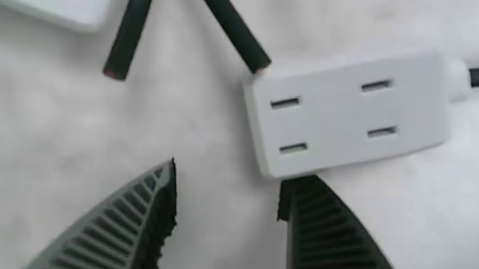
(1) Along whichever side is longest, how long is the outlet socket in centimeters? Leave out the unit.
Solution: 5.8
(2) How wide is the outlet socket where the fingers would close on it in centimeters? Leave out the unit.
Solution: 2.9
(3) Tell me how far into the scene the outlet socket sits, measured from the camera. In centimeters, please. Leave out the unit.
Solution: 10.3
